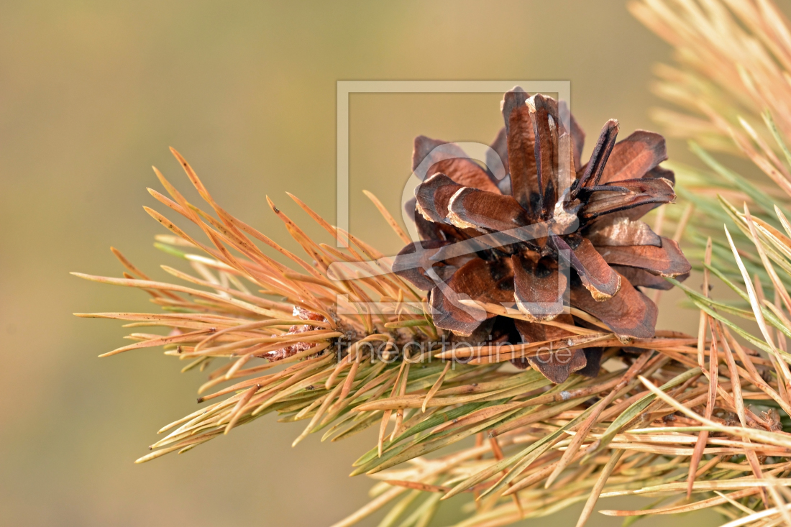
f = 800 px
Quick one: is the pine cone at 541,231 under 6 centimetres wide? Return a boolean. True
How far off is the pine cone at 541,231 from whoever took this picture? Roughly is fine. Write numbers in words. Thirteen centimetres.
